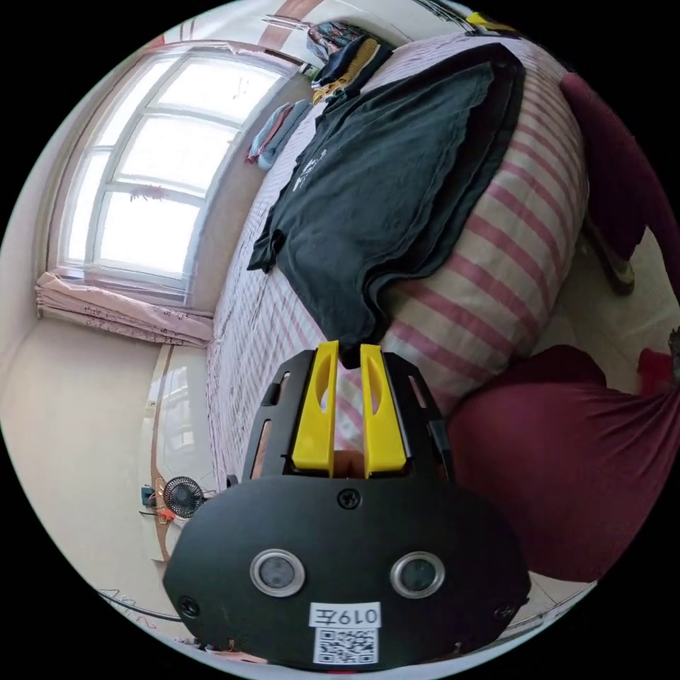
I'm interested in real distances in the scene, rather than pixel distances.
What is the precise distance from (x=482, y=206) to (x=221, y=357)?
1.343 metres

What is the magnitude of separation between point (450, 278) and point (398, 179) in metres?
0.136

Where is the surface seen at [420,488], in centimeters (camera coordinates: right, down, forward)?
(2.3, 4.2, 4.7)

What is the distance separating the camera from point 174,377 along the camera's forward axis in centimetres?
141.7

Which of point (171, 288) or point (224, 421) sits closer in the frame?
point (224, 421)

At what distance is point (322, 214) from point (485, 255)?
0.279 metres

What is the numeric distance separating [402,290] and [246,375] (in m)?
0.562

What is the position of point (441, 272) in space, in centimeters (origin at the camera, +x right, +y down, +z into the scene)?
(7.8, -5.8, 14.3)

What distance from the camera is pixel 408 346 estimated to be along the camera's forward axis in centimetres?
16.7

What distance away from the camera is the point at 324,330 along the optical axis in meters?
0.251

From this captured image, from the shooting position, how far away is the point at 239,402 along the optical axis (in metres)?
0.634

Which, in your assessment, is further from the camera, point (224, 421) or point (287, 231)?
point (224, 421)

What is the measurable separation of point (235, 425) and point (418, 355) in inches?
29.42

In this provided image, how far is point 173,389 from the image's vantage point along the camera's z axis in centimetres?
132.0

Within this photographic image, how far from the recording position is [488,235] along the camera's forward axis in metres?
0.116

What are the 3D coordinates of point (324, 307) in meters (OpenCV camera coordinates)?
(-0.026, -0.049, 0.259)

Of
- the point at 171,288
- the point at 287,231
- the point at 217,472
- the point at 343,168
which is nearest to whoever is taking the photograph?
the point at 343,168

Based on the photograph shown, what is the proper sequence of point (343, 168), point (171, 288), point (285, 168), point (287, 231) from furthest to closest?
point (171, 288) → point (285, 168) → point (287, 231) → point (343, 168)

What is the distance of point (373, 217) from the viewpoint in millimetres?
199

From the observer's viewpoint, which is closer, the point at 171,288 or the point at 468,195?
the point at 468,195

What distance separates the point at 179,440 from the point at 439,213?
175.2cm

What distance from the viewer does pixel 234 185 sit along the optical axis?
1.317m

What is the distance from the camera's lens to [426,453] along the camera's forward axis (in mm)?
62
